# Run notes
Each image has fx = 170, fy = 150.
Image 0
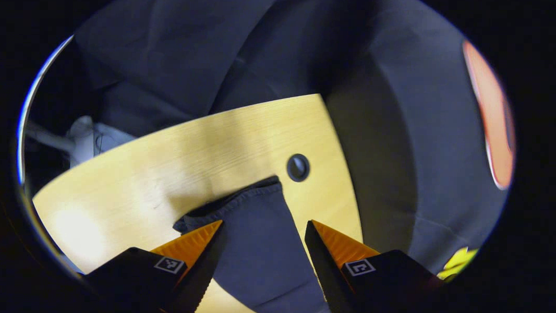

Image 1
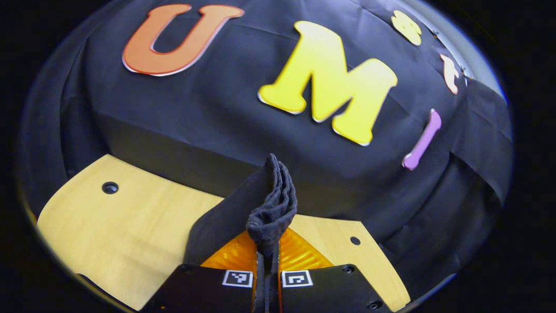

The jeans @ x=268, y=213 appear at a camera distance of ten centimetres.
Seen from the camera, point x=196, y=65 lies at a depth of thirty centimetres.
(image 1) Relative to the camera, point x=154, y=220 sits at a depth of thirty centimetres.
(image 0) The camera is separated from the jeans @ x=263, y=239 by twenty-seven centimetres.
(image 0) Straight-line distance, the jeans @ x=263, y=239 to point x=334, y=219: nineteen centimetres.
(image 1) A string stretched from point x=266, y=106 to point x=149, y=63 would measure thirty-four centimetres.
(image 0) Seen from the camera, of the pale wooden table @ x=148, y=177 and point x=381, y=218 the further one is point x=381, y=218.
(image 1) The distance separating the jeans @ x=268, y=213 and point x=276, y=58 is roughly thirty-eight centimetres.
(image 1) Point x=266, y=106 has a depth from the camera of thirty-eight centimetres.
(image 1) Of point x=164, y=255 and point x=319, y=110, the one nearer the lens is point x=164, y=255.
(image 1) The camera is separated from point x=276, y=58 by thirty-three centimetres.
